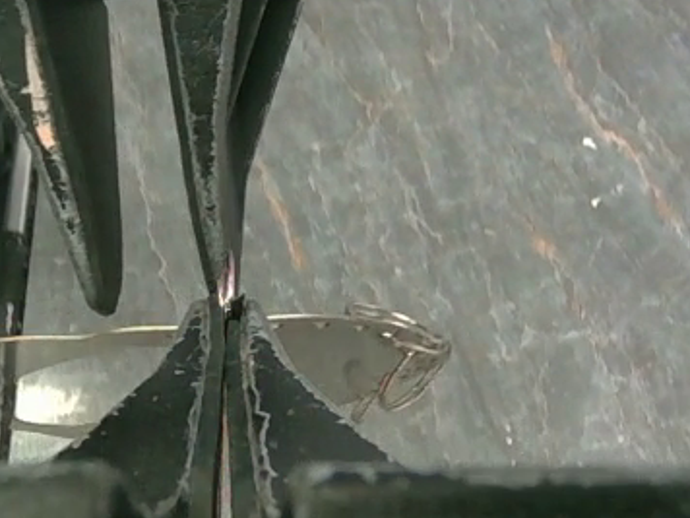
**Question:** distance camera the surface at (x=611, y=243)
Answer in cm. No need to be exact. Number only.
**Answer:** 59

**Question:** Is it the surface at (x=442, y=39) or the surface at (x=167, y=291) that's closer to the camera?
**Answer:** surface at (x=167, y=291)

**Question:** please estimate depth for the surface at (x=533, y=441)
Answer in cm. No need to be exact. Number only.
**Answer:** 52

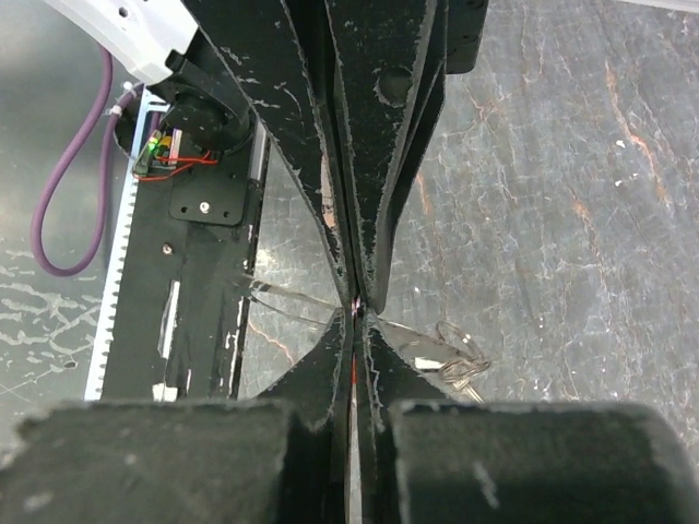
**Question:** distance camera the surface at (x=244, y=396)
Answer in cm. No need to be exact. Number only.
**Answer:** 44

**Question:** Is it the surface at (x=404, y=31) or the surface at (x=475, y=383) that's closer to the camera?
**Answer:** surface at (x=404, y=31)

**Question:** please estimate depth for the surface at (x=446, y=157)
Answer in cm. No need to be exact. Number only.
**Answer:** 49

